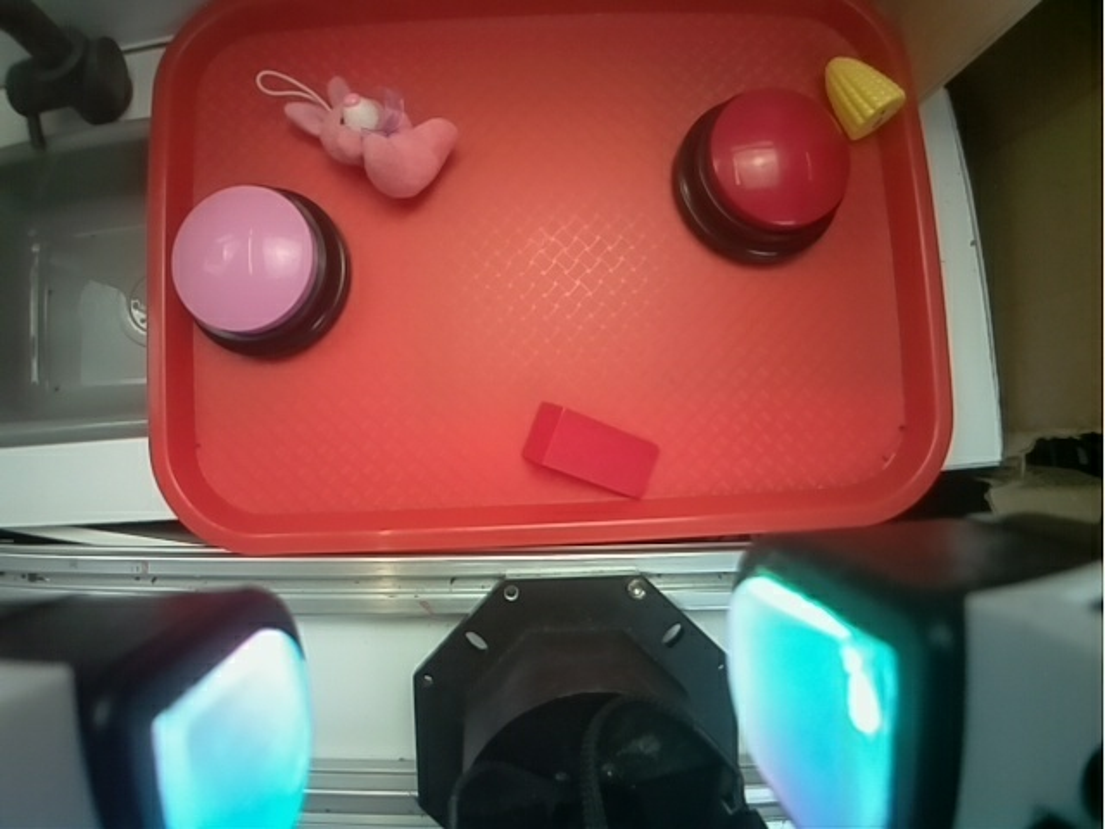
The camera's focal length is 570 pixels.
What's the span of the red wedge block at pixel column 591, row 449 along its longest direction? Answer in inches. 2.6 inches
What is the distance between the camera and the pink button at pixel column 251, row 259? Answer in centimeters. 26.1 centimeters
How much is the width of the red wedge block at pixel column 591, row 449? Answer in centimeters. 3.1 centimeters
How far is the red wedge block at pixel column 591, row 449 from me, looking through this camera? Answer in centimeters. 28.4 centimeters
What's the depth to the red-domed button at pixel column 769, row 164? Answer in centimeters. 26.8 centimeters
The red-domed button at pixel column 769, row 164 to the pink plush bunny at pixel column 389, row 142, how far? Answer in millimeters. 183 millimeters
